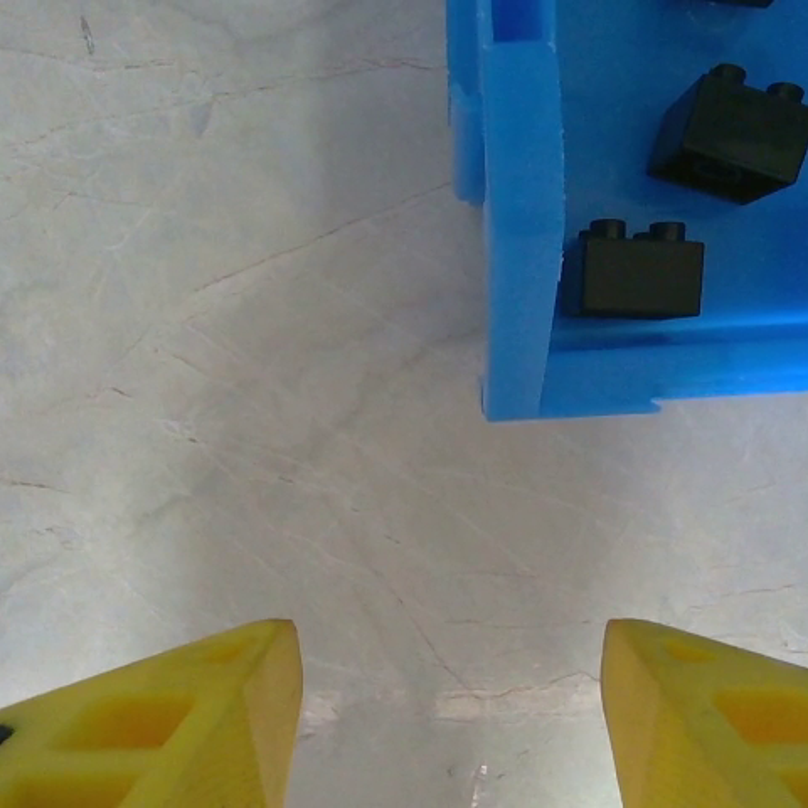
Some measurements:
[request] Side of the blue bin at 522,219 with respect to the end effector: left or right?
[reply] Right.
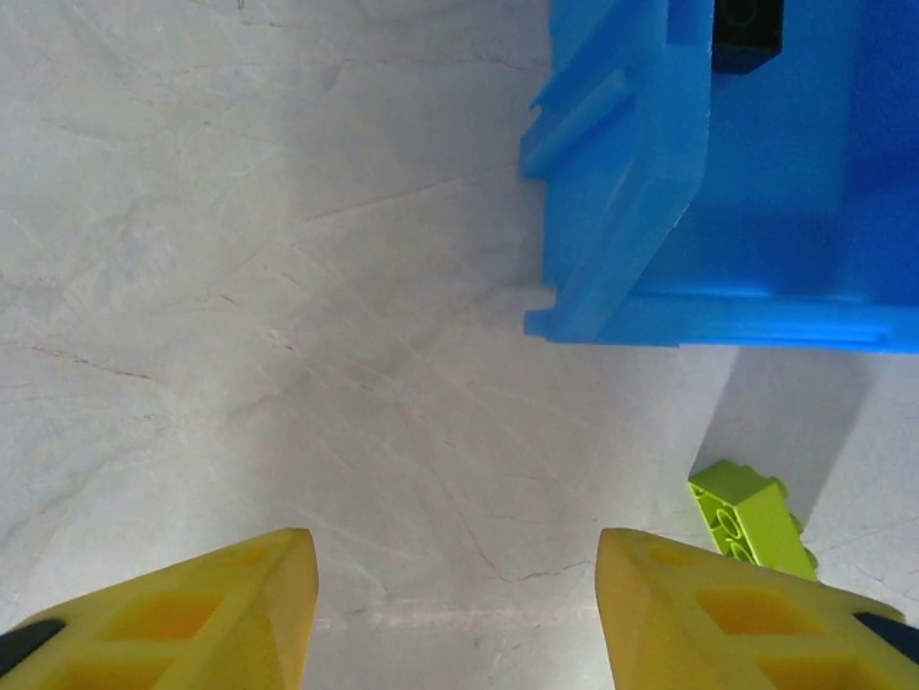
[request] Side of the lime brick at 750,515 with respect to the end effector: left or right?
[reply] Right.
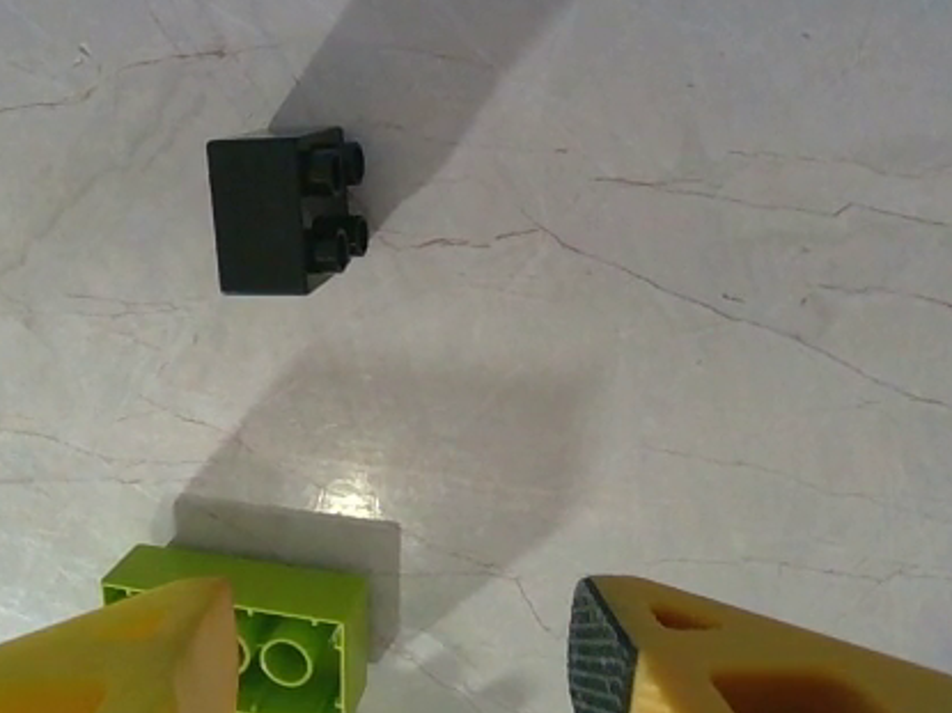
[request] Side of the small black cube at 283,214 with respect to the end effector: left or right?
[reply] Left.
